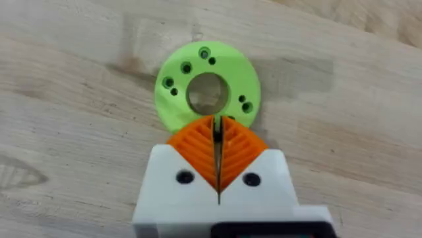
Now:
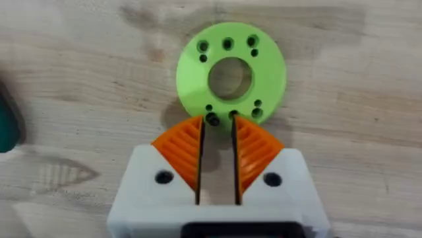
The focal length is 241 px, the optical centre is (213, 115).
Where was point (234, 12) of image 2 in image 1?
[209, 35]
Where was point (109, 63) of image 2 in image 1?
[82, 65]
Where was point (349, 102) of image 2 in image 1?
[308, 131]
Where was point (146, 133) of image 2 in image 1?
[107, 140]
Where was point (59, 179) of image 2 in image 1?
[1, 181]
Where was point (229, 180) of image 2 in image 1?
hidden
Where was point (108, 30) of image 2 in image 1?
[87, 33]
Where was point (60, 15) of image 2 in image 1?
[41, 12]
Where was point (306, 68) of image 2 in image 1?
[271, 94]
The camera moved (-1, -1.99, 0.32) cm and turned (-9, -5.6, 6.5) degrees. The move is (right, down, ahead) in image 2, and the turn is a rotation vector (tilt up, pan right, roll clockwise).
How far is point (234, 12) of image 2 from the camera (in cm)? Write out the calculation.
Match in image 1: (209, 35)
Lens distortion: small
Corrected for the turn = (209, 35) rotated by (9, 5.6, -6.5) degrees = (221, -10)
Shift in y = -10 - 12 = -22 px
Pixels from centre = -10 - 115 = -125 px
Depth = (focal length * move down - pixels from centre * move ahead) / shift = (241 * (-1.99) - (-125) * 0.32) / (-22) = (-479.59 - (-40)) / (-22) = -439.59 / (-22) = 20.0 cm
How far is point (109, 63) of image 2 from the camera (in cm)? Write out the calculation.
Match in image 1: (82, 65)
Lens distortion: small
Corrected for the turn = (82, 65) rotated by (9, 5.6, -6.5) degrees = (100, 41)
Shift in y = 41 - 63 = -22 px
Pixels from centre = 41 - 115 = -74 px
Depth = (focal length * move down - pixels from centre * move ahead) / shift = (241 * (-1.99) - (-74) * 0.32) / (-22) = (-479.59 - (-23.68)) / (-22) = -455.91 / (-22) = 20.7 cm
